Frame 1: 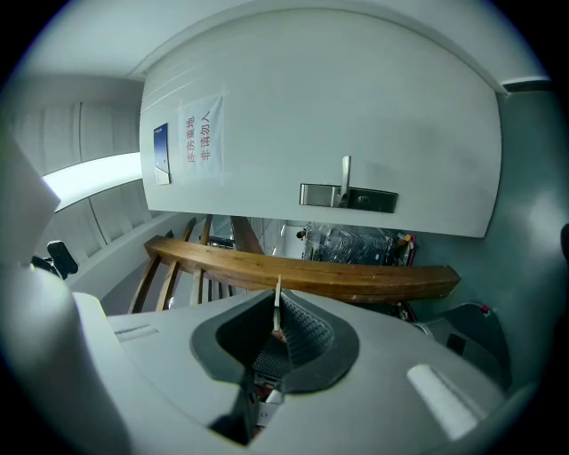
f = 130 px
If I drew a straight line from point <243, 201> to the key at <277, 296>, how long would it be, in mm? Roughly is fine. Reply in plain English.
The distance of point <243, 201> from the key at <277, 296> is about 441 mm.

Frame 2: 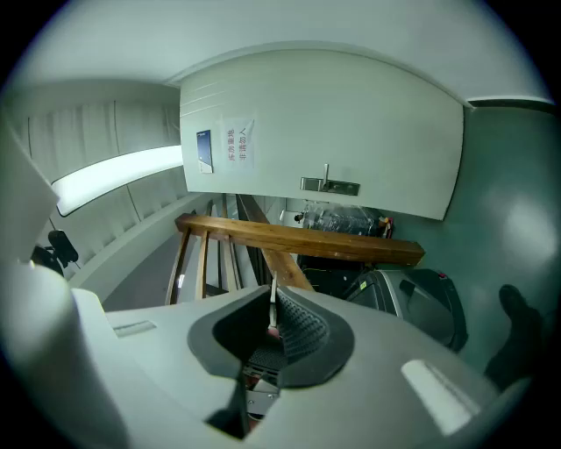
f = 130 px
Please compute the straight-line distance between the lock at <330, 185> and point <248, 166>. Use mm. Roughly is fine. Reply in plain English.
Measured point to point, the lock at <330, 185> and point <248, 166> are 502 mm apart.

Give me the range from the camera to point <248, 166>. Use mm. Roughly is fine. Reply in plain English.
Looking through the camera, point <248, 166> is about 765 mm away.

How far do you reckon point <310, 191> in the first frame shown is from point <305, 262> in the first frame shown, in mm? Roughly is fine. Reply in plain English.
The real-world distance between point <310, 191> in the first frame shown and point <305, 262> in the first frame shown is approximately 434 mm.

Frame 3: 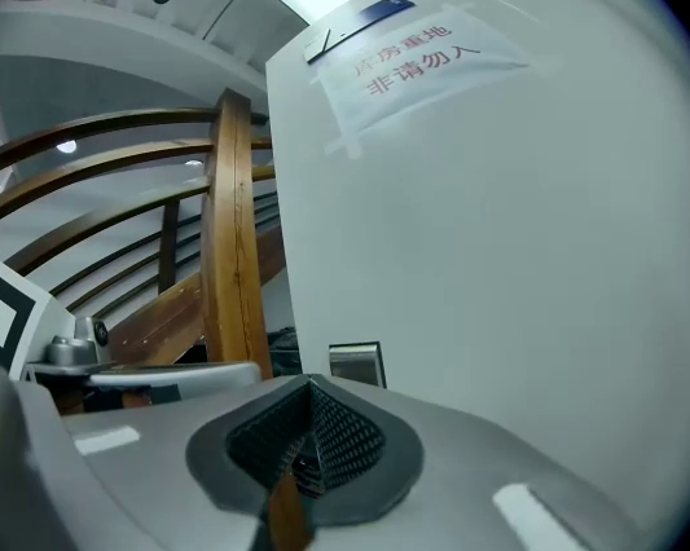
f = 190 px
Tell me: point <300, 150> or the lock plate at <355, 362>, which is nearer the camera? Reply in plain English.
Between the lock plate at <355, 362> and point <300, 150>, the nearer to the camera turns out to be the lock plate at <355, 362>.

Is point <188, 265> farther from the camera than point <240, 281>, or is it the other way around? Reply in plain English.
Of point <188, 265> and point <240, 281>, the one with the larger depth is point <188, 265>.

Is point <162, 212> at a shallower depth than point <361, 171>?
No

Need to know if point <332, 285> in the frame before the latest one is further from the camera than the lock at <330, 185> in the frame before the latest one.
Yes

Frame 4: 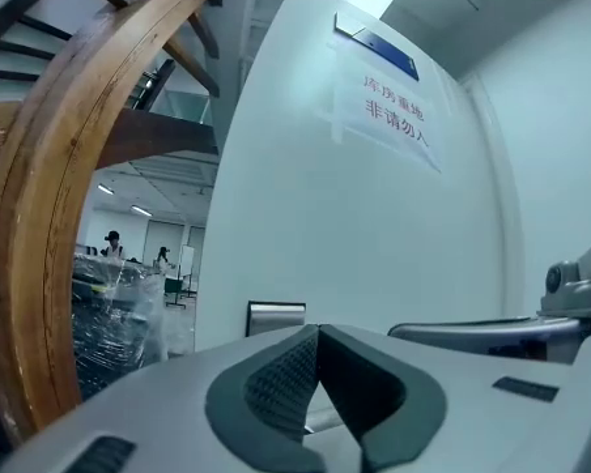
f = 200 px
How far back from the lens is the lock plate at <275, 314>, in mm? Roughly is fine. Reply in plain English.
The lock plate at <275, 314> has a depth from the camera of 231 mm.

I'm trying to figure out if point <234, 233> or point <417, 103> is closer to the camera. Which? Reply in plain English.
Of point <417, 103> and point <234, 233>, the one nearer the lens is point <234, 233>.

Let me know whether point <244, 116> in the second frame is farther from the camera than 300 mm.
Yes

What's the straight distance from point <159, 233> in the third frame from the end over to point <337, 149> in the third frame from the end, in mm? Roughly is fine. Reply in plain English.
Between point <159, 233> in the third frame from the end and point <337, 149> in the third frame from the end, the distance is 1598 mm.

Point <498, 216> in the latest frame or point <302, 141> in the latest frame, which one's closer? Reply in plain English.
Comparing point <302, 141> in the latest frame and point <498, 216> in the latest frame, the smaller distance from the camera belongs to point <302, 141> in the latest frame.

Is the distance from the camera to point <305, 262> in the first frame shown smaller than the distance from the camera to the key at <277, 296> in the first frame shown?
No

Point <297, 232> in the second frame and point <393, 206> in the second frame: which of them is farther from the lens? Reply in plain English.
For point <297, 232> in the second frame versus point <393, 206> in the second frame, the deeper object is point <297, 232> in the second frame.

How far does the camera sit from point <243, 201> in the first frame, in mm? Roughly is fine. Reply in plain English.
Point <243, 201> in the first frame sits 487 mm from the camera.

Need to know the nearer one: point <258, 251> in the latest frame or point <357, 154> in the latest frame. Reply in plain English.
Of point <258, 251> in the latest frame and point <357, 154> in the latest frame, the shallower in depth is point <258, 251> in the latest frame.

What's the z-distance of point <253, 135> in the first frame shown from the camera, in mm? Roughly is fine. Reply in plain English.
From the lens, point <253, 135> in the first frame shown is about 391 mm away.

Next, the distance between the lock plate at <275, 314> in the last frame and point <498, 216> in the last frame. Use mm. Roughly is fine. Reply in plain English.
The real-world distance between the lock plate at <275, 314> in the last frame and point <498, 216> in the last frame is approximately 829 mm.

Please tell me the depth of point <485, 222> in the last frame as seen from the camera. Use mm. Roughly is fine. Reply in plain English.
The depth of point <485, 222> in the last frame is 454 mm.

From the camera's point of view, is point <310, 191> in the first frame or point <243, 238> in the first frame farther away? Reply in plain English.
As for point <243, 238> in the first frame and point <310, 191> in the first frame, the farther away is point <243, 238> in the first frame.

